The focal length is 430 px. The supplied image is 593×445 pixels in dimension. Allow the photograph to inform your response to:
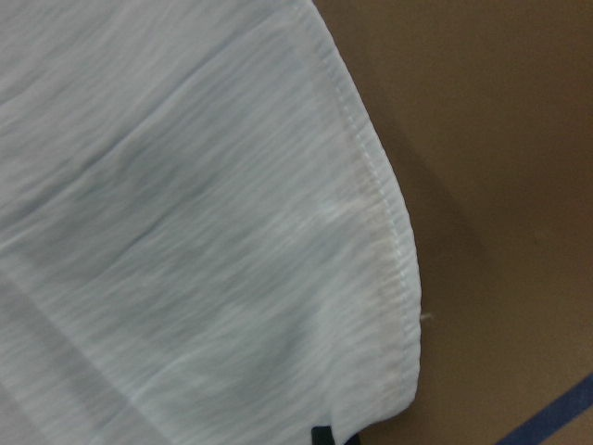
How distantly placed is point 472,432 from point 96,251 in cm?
15.8

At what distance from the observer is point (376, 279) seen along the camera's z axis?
15.7cm

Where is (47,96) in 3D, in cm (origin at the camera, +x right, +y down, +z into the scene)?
(-9.7, -4.8, 16.6)

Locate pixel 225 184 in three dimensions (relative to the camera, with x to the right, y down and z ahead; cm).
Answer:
(-2.8, -1.4, 16.3)

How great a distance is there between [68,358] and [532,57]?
0.687 ft

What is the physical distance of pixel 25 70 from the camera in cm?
16.6

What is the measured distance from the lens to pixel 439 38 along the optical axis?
15.9 cm

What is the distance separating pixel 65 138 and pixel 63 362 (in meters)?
0.087

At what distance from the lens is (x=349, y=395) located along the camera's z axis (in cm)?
15.7

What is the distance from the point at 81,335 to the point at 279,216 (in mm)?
90

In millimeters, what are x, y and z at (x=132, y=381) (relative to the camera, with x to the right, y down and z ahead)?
(-64, 62, 165)

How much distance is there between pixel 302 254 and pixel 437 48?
9.2 centimetres

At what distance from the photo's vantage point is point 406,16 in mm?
160

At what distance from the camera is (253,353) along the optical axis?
162 millimetres

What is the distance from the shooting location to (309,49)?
0.529 feet

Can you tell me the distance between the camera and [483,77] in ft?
0.521

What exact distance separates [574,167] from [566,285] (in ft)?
0.143

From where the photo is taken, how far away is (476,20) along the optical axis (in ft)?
0.521
